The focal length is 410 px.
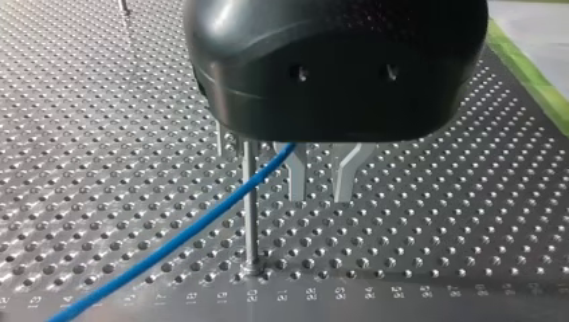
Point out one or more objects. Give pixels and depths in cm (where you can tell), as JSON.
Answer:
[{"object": "blue cable", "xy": [169, 248]}, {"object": "thin metal post", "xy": [248, 207], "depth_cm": 25.0}]

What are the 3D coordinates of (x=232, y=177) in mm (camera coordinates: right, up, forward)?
(-50, -4, 362)

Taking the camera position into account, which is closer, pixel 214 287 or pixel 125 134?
pixel 214 287

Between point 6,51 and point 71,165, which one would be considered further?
point 6,51

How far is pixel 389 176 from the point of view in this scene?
14.68 inches

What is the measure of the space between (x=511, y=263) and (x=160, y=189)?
0.28 m

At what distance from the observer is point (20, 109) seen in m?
0.43

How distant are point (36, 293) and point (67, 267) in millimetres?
24

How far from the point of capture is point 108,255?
0.29 m

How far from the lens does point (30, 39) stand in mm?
552

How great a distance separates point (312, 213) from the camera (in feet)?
1.11

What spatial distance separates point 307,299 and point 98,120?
0.29m

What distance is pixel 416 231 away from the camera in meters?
0.33

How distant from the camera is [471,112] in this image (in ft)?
1.52

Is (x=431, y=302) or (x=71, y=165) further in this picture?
(x=71, y=165)

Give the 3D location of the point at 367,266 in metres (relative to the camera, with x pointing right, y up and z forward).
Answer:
(0.057, -0.068, 0.298)

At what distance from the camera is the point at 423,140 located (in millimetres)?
418
